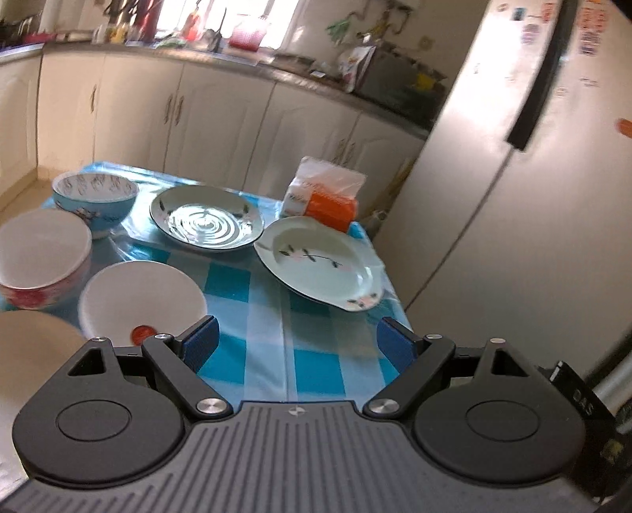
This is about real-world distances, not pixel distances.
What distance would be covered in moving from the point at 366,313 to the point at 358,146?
3.346 feet

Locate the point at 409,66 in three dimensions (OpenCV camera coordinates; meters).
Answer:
(0.513, -0.885, 1.142)

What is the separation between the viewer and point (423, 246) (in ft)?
2.663

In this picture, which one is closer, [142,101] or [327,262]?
[327,262]

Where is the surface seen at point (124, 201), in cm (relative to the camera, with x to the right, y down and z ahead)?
(-19.7, -5.8, 28.5)

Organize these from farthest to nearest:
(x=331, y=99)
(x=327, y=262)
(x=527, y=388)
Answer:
(x=331, y=99)
(x=327, y=262)
(x=527, y=388)

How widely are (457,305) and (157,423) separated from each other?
0.718 m

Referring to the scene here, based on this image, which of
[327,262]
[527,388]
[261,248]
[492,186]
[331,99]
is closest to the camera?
[527,388]

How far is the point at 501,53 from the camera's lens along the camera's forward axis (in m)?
0.542

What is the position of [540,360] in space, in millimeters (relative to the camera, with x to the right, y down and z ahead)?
(430, 193, 379)

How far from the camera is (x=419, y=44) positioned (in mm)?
1297

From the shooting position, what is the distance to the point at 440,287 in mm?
712

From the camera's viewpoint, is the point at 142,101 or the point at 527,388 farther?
the point at 142,101

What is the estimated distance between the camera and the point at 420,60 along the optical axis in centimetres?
136.3

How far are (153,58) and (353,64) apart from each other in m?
0.884

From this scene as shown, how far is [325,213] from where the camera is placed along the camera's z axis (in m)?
0.485

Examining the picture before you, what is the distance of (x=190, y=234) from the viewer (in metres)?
0.379

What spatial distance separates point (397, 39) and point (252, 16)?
0.790 meters

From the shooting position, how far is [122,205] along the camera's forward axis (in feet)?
0.943

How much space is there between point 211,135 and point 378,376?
112.4 centimetres

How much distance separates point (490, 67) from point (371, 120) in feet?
2.028

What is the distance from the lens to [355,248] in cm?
44.5

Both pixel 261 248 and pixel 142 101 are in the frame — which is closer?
pixel 261 248
